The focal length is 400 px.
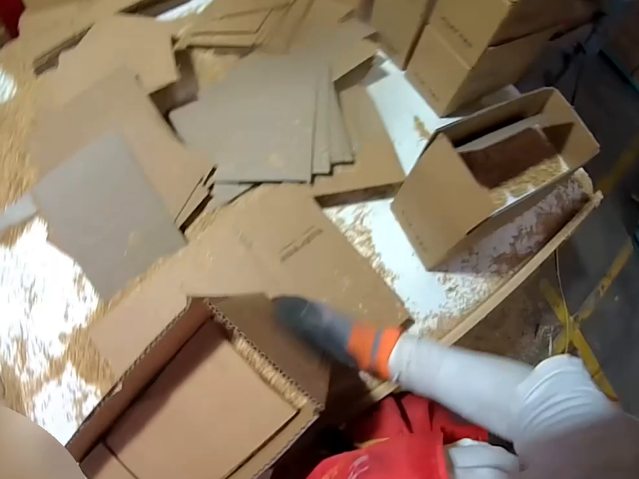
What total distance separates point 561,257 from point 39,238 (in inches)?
82.46

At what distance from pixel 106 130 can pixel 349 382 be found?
0.580 meters

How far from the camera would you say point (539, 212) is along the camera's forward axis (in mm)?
768

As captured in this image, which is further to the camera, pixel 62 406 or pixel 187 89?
pixel 187 89

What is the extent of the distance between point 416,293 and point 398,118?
364 millimetres

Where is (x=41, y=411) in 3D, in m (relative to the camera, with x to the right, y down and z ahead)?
(-0.490, 0.311, 0.533)

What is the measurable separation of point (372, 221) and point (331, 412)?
0.337 meters

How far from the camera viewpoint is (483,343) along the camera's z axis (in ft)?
5.027

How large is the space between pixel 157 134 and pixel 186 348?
1.369 feet

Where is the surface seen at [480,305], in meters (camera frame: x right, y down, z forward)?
(0.294, 0.120, 0.678)

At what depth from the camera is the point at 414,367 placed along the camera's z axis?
41.6cm

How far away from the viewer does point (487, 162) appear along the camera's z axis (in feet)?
1.999

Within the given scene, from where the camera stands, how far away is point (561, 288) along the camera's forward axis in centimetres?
171.0

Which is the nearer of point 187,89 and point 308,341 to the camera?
point 308,341

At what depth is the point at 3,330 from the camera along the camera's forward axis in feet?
1.860

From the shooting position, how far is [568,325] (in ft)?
5.277

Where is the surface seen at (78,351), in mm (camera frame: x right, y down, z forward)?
(-408, 192, 570)

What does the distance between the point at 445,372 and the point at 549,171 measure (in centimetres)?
42.8

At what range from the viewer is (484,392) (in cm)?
37.3

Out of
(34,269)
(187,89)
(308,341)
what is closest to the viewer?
(308,341)

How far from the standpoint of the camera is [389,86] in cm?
81.8

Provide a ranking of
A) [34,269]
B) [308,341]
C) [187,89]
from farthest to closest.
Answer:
[187,89] > [34,269] > [308,341]
